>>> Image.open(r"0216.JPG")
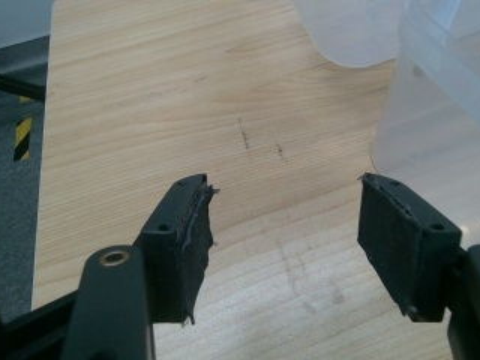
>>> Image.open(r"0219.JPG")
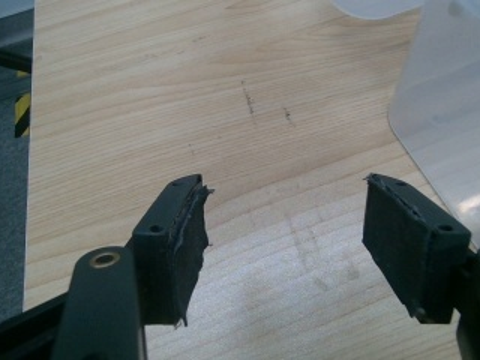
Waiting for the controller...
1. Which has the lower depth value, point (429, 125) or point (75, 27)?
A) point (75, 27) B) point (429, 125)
B) point (429, 125)
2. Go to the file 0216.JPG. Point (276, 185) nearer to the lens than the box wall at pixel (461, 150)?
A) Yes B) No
B) No
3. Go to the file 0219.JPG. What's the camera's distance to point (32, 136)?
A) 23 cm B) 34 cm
A) 23 cm
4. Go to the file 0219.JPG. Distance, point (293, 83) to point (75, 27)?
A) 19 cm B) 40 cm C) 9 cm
A) 19 cm
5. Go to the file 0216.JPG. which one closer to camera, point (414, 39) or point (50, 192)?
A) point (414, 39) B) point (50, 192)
A) point (414, 39)
